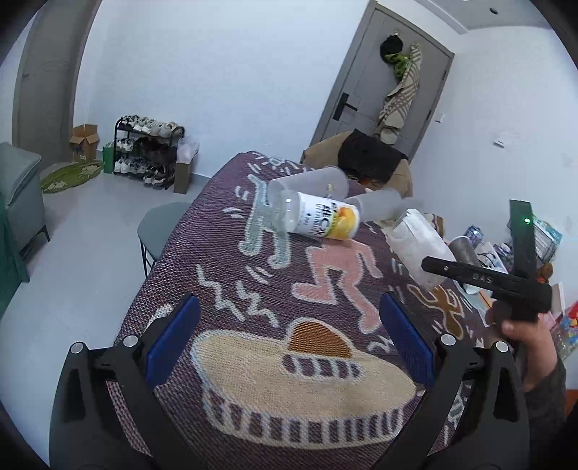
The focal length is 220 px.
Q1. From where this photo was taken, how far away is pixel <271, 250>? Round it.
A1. 29 cm.

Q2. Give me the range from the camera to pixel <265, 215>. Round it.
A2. 36 cm.

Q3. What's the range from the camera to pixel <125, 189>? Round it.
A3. 143 cm.

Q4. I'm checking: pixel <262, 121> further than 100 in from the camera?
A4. No.

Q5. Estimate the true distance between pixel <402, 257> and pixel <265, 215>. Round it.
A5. 22 cm.

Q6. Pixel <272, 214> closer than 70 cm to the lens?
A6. Yes.

